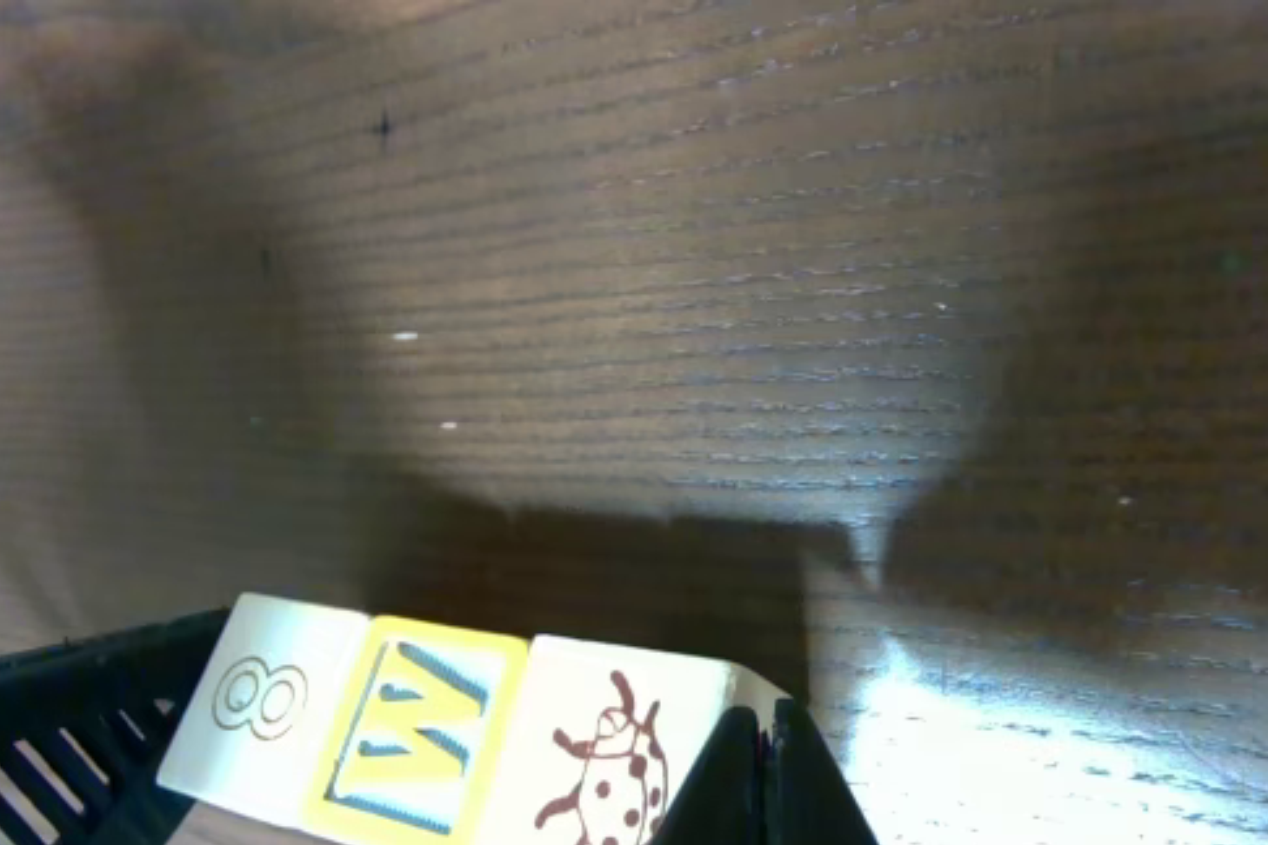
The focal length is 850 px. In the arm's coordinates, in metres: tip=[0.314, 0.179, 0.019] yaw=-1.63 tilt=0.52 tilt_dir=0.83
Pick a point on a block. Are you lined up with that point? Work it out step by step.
Block: at (238, 765)
Where the gripper would land: (827, 689)
Gap right in the picture ≈ -0.077 m
Gap up in the picture ≈ -0.011 m
Picture right, in the arm's axes = (cos(yaw), sin(yaw)) = (cos(-1.63), sin(-1.63)) = (-0.059, -0.998)
Picture up, in the arm's axes = (-sin(yaw), cos(yaw)) = (0.998, -0.059)
Move = gap right · picture right + gap up · picture up = -0.077 · (-0.059, -0.998) + (-0.011) · (0.998, -0.059) = (-0.006, 0.077) m
Goal = tip + move = (0.314, 0.179) + (-0.006, 0.077) = (0.308, 0.256) m
Length of the move = √((-0.006)² + 0.077²) = 0.077 m
Lined up (within 0.02 m)? 0.077 ≥ 0.02, so no
